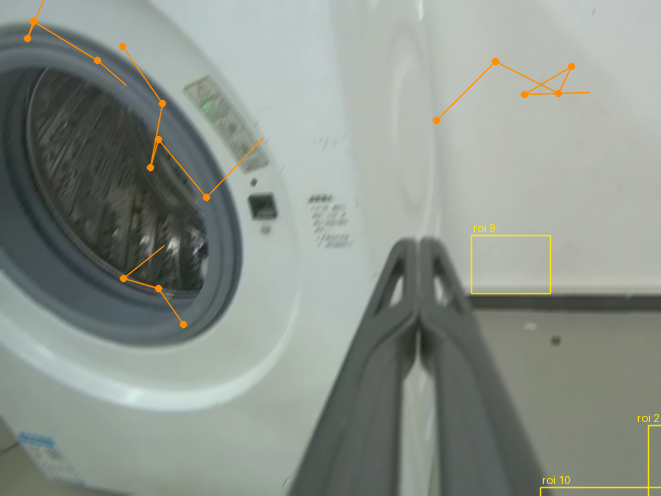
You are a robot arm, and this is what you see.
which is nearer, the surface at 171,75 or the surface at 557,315 The surface at 171,75.
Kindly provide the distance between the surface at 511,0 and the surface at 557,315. 65.0 cm.
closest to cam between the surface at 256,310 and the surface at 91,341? The surface at 256,310.
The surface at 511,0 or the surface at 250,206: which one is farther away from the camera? The surface at 511,0.
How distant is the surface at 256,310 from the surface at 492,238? 58.2 cm.
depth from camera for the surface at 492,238 85.2 cm.
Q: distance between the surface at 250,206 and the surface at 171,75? 12.3 cm.
